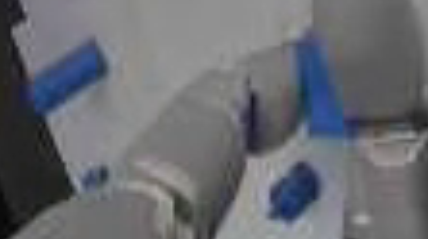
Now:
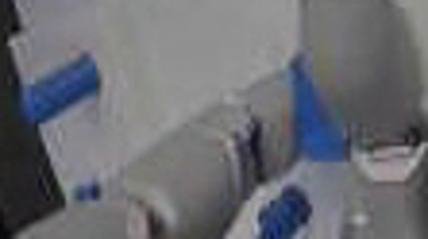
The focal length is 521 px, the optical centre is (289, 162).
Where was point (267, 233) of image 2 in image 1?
[279, 210]
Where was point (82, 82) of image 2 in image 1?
[88, 69]
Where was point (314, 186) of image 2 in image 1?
[322, 162]
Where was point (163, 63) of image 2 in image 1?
[170, 47]
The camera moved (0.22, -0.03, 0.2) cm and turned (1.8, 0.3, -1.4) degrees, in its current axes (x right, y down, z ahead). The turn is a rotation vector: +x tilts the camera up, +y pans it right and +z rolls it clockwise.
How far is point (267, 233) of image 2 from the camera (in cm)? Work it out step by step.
In image 1: (279, 210)
Lens distortion: too large to triangulate
Depth by eye: about 18.1 cm
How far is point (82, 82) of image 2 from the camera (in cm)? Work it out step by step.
In image 1: (88, 69)
Lens distortion: too large to triangulate
Depth by eye: about 22.3 cm
